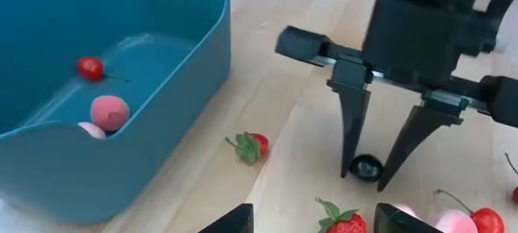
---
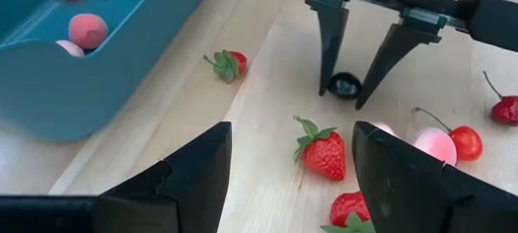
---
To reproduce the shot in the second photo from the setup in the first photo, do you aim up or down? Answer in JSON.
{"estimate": "down"}
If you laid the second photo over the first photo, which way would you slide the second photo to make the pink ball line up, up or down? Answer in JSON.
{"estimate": "down"}
